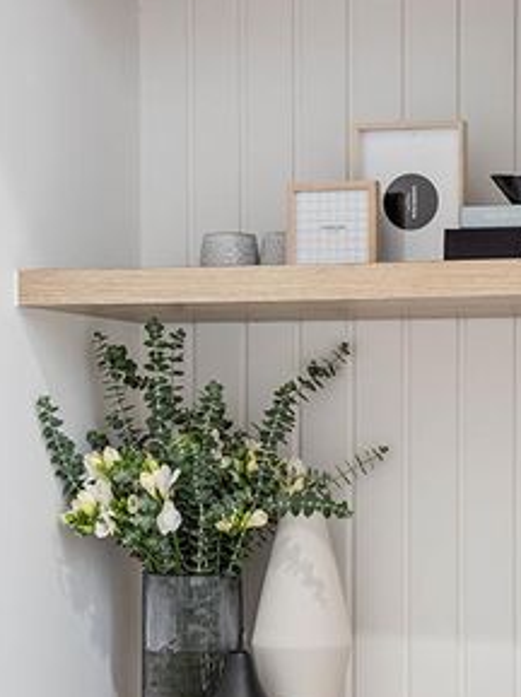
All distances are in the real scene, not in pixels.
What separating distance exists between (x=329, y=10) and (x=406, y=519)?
2.22 ft

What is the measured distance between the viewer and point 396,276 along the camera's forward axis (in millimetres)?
2117

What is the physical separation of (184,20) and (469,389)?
0.64 meters

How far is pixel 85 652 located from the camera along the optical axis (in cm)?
242

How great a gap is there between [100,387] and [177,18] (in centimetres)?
52

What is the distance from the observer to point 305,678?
2326 mm

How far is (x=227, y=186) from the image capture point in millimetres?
2572

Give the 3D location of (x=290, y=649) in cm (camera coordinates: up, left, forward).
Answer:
(-37, -4, 232)

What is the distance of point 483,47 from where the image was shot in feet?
8.06

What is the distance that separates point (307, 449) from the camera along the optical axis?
8.27 feet

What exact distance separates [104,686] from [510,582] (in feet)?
1.78

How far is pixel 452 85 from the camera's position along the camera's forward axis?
2.47 metres

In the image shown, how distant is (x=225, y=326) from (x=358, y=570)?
371 mm

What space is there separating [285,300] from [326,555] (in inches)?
14.7

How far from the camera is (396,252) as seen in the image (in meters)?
2.35

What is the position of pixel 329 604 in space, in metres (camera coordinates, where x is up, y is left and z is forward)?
(-0.32, -0.08, 2.34)

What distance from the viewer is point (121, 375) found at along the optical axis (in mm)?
2451

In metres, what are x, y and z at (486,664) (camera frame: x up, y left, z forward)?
(-0.41, -0.29, 2.42)
